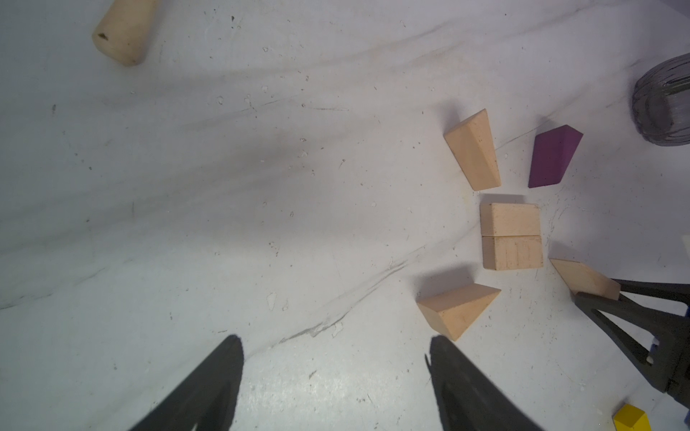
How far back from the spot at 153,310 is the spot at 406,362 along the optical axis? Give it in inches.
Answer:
1.8 inches
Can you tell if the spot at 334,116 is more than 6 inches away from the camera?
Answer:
Yes
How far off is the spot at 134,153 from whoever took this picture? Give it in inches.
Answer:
6.3 inches
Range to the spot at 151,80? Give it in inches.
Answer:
6.6 inches
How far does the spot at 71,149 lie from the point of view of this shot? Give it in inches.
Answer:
6.0 inches
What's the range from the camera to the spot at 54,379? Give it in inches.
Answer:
5.6 inches
